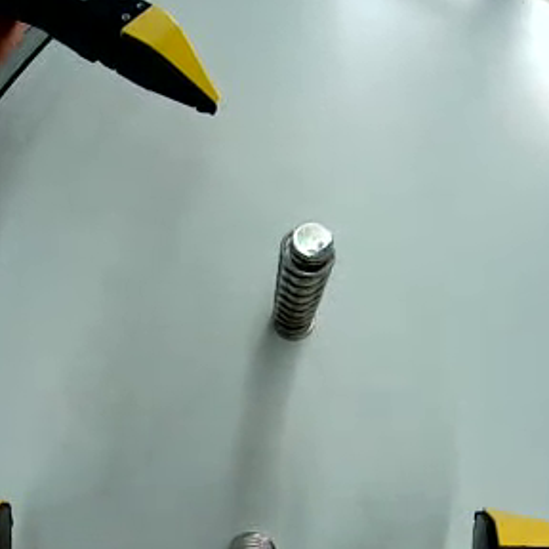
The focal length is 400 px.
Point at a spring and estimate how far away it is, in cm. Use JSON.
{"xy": [304, 264], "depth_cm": 10.7}
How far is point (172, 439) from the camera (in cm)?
14.6
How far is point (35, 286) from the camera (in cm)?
17.2
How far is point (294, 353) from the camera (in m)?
0.156
